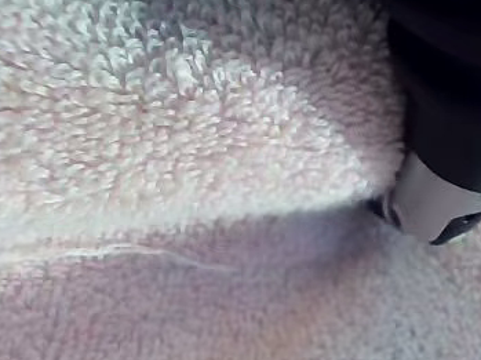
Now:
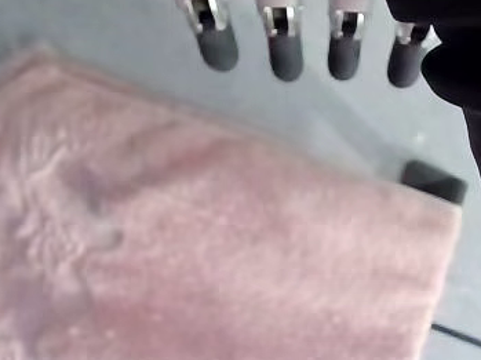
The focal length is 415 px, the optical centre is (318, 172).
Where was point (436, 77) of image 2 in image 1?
on the gripper
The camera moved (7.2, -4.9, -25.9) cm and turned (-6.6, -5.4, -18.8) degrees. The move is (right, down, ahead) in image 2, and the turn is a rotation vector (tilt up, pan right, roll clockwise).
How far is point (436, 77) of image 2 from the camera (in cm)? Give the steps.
Same point in image 1: it moves with the camera, so can't triangulate
Estimated depth ≈ 7.2 cm
